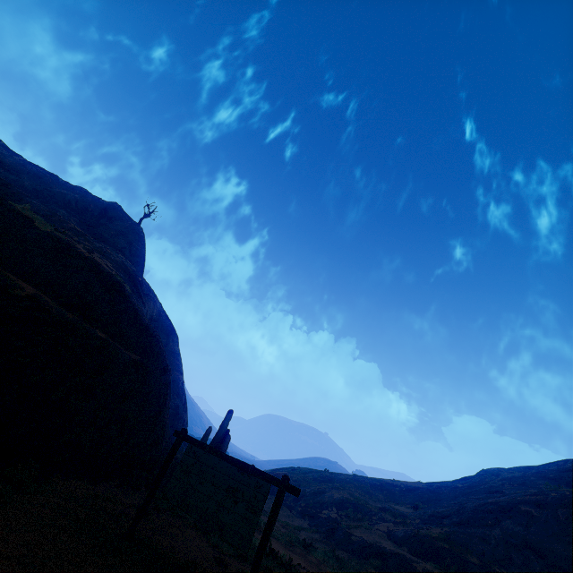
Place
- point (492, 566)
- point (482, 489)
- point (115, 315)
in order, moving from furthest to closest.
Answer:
point (482, 489) > point (492, 566) > point (115, 315)

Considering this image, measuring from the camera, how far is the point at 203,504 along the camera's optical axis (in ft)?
19.8

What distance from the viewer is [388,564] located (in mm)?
16312

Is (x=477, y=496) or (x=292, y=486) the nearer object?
(x=292, y=486)

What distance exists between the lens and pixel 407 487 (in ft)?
122

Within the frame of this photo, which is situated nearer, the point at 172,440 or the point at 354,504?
the point at 172,440

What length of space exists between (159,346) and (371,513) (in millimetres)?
25202

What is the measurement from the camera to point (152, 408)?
11.8 m

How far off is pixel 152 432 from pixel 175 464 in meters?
4.35

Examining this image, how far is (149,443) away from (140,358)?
11.1ft

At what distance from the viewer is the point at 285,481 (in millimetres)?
5750

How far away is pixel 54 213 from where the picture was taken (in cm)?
2047

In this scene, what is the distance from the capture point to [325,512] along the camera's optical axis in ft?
85.1

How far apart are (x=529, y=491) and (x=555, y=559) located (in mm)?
8275

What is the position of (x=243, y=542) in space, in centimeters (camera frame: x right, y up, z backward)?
(-80, -483, -541)

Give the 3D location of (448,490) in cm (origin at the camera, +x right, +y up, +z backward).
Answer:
(1904, -2399, -3375)

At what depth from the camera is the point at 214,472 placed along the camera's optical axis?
21.0 feet

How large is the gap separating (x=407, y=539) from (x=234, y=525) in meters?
20.9

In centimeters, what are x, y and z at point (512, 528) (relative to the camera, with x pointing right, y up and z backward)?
(1504, -1611, -1906)

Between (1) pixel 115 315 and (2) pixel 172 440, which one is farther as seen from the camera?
(2) pixel 172 440

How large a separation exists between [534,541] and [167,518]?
23027 mm

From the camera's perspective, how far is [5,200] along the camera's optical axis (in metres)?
12.7

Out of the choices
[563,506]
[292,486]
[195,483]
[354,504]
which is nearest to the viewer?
[292,486]
